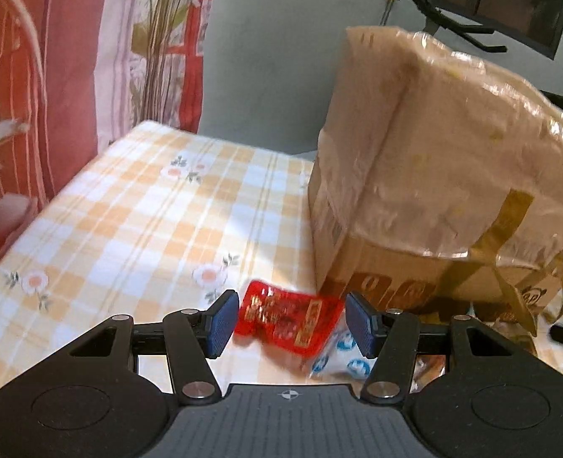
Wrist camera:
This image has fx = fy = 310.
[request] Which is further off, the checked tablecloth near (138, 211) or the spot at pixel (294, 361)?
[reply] The checked tablecloth near (138, 211).
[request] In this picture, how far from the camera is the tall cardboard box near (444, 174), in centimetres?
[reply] Approximately 17.7 cm.
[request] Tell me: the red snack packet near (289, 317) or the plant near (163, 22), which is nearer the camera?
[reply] The red snack packet.
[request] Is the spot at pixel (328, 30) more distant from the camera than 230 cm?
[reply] No.
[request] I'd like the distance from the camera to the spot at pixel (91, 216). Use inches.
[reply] Approximately 11.5 in.
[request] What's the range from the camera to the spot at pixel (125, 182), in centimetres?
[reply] Approximately 34.7 cm.
